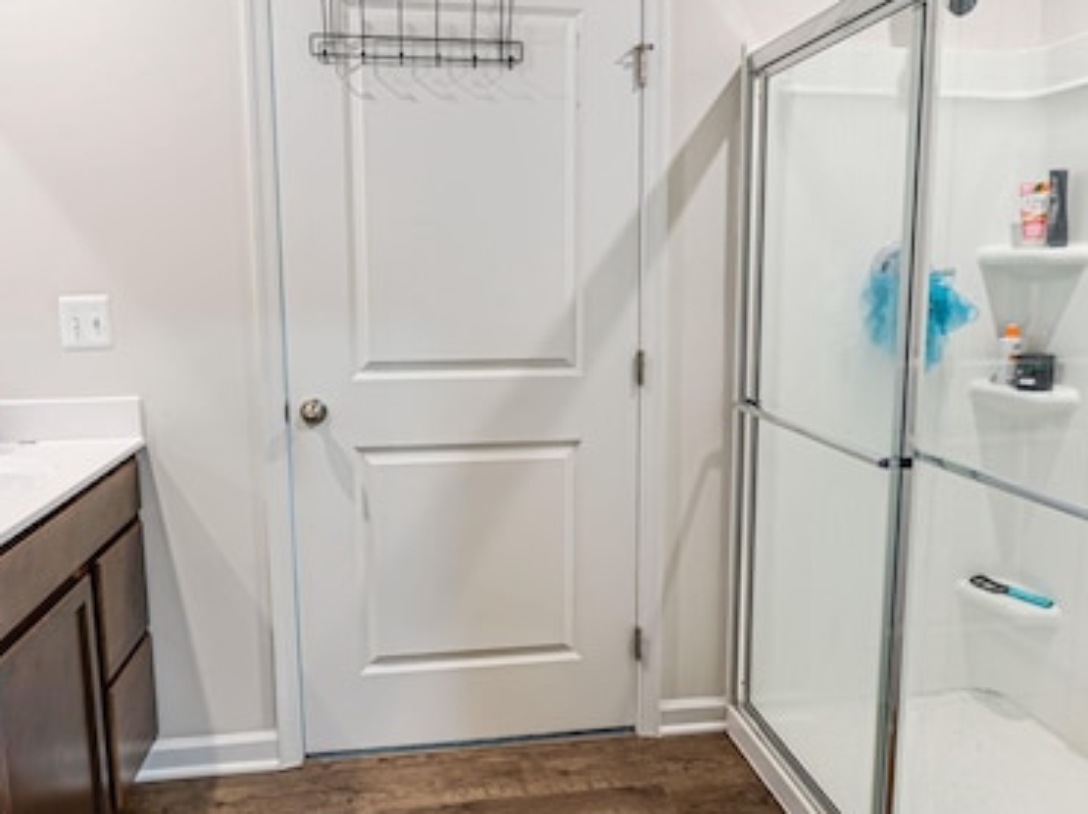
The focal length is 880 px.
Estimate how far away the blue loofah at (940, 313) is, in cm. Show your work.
Edge pixels: (867, 272), (974, 320)
True size ≈ 23.9 cm
Apparent size = √((974 − 867)² + (320 − 272)²) = 117 px
Distance from the camera = focal length × true size / apparent size = 880 × 23.9 / 117 = 179.8 cm
